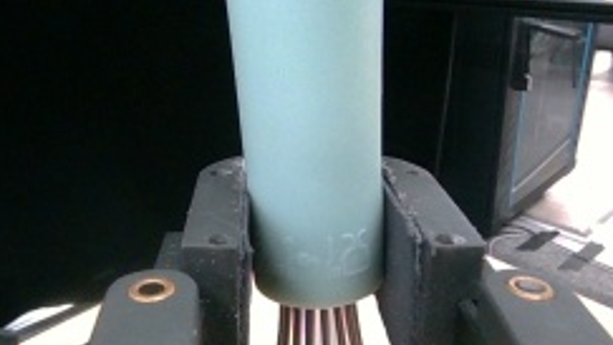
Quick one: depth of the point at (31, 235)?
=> 118.6 cm.
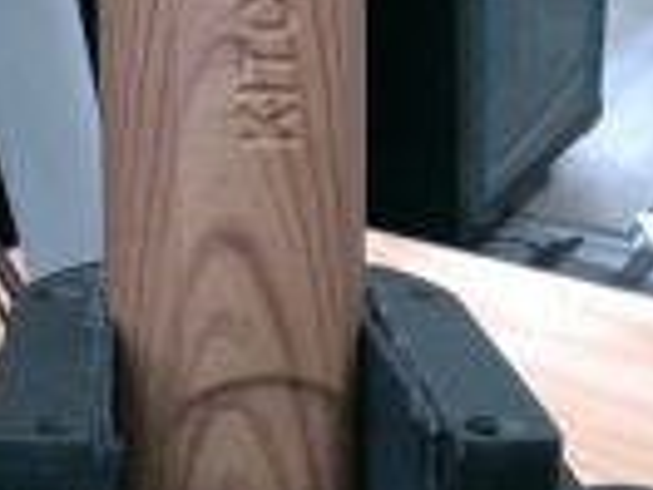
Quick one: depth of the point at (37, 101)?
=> 17.3 cm.
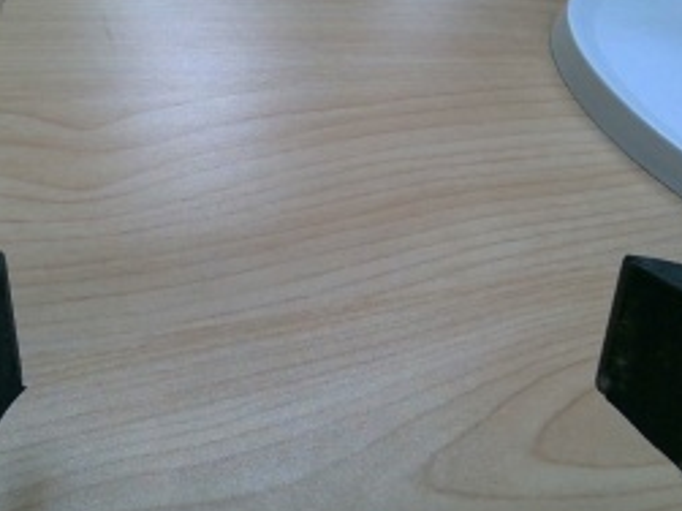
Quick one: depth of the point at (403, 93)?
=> 21.4 cm.
